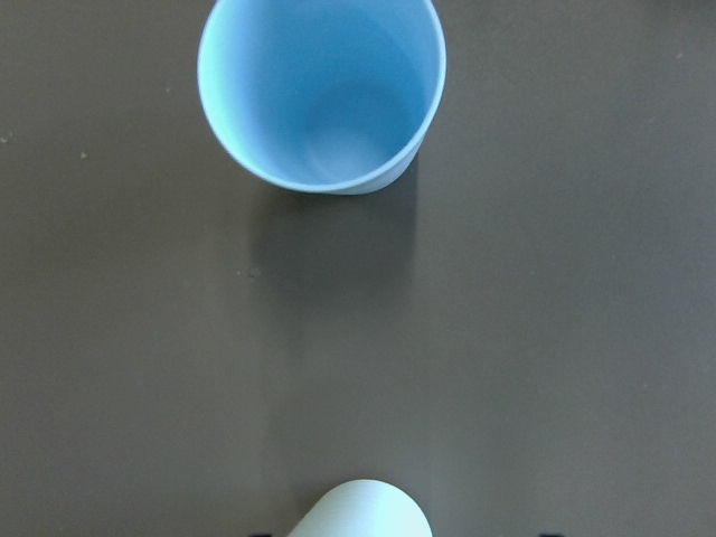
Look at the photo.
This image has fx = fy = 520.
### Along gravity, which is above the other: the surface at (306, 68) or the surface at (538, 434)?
the surface at (306, 68)

